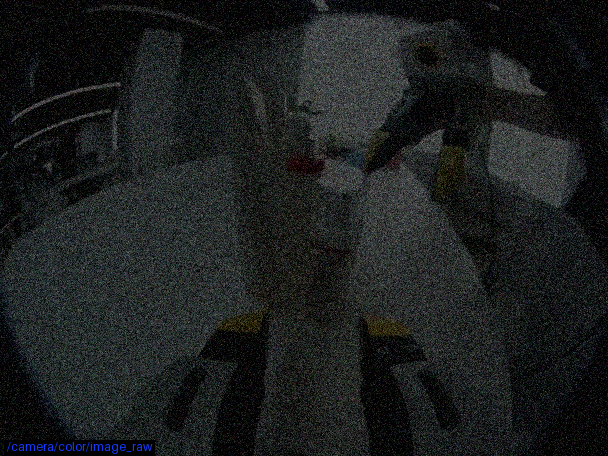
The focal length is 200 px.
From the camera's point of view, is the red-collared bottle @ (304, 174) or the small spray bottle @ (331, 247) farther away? The more distant is the red-collared bottle.
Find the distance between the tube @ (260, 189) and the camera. That's 4.5 inches.
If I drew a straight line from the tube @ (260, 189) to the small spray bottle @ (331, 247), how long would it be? That's roughly 2.3 inches.
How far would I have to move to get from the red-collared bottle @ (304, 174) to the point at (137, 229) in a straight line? Straight line: 13.4 inches.
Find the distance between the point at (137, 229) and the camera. The depth is 10.9 inches.
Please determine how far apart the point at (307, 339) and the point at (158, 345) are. Somewhere around 5.3 inches.
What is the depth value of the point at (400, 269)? Its depth is about 9.8 inches.
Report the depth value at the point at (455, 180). It's about 6.3 inches away.
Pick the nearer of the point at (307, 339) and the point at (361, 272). The nearer one is the point at (307, 339).
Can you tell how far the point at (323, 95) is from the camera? It's about 80.6 inches away.
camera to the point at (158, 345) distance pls Its depth is about 4.5 inches.
